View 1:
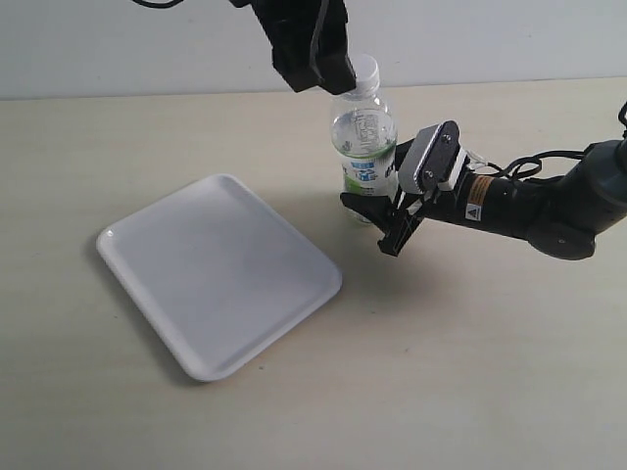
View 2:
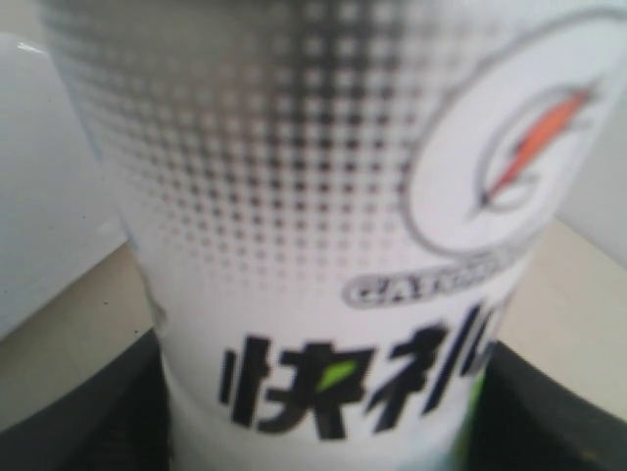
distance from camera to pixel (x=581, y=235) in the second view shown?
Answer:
37.1 cm
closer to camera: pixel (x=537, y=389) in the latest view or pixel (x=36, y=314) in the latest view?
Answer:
Pixel (x=537, y=389) in the latest view
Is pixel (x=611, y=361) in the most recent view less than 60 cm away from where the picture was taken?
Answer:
Yes
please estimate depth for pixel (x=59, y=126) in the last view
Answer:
26.2 cm
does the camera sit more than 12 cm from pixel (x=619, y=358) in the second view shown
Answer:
Yes
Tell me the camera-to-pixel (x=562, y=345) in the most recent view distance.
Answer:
24.9 cm
